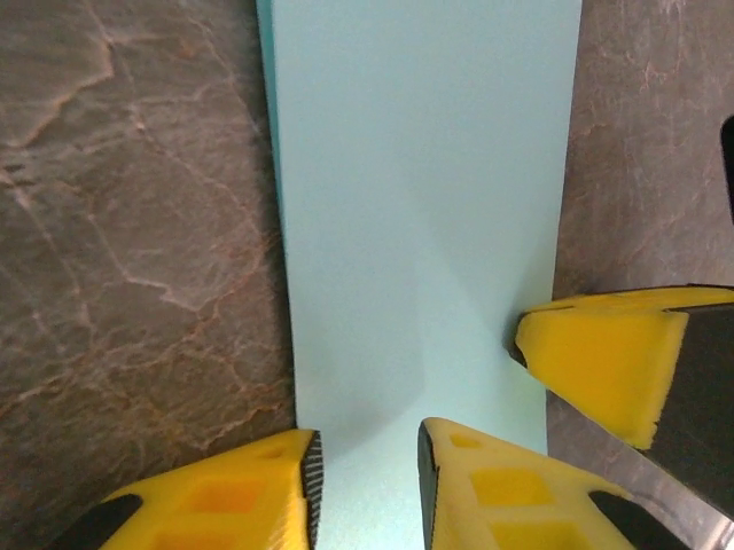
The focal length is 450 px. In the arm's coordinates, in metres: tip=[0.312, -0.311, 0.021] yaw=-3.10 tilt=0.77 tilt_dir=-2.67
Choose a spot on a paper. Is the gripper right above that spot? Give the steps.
Paper: pixel (419, 172)
Going straight down, the gripper lands at: (347, 431)
Offset right in the image: about 0.021 m
Offset up in the image: about 0.056 m
Image right, in the arm's axes = (cos(yaw), sin(yaw)) = (cos(-3.10), sin(-3.10)) = (-0.999, -0.042)
Image up, in the arm's axes = (-sin(yaw), cos(yaw)) = (0.042, -0.999)
Move = offset right * image right + offset up * image up = 0.021 * (-0.999, -0.042) + 0.056 * (0.042, -0.999) = (-0.019, -0.057) m
Target = tip + move = (0.312, -0.311) + (-0.019, -0.057) = (0.293, -0.368) m
Length of the move = sqrt((-0.019)^2 + (-0.057)^2) = 0.060 m
Lined up (within 0.02 m)? 0.060 >= 0.02, so no
